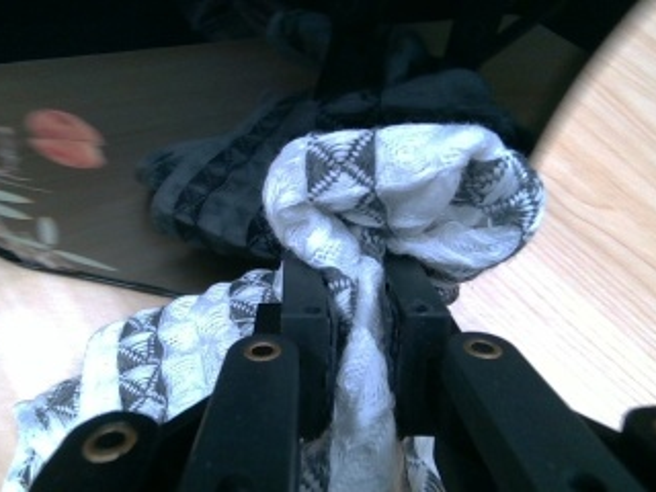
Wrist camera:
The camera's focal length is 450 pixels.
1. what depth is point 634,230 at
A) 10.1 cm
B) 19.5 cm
B
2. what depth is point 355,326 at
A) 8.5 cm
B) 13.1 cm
A
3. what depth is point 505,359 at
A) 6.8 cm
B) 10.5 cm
A
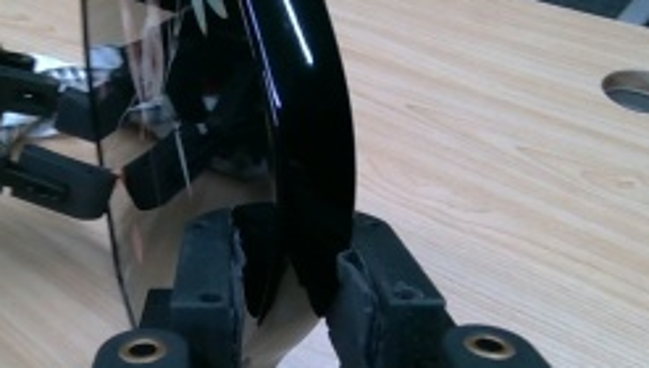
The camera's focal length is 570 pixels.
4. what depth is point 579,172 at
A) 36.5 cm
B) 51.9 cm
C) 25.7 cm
A
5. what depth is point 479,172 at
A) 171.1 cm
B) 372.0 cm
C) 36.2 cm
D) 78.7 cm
C
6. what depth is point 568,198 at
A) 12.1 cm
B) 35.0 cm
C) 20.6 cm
B
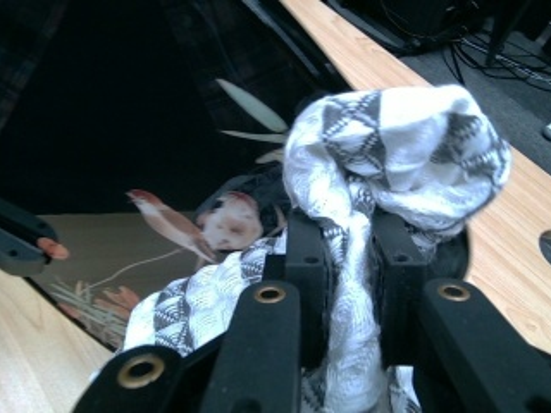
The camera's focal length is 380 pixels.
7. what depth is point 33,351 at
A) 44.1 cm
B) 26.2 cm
B
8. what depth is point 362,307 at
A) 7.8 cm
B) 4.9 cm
A
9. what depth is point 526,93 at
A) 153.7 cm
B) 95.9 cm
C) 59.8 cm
A
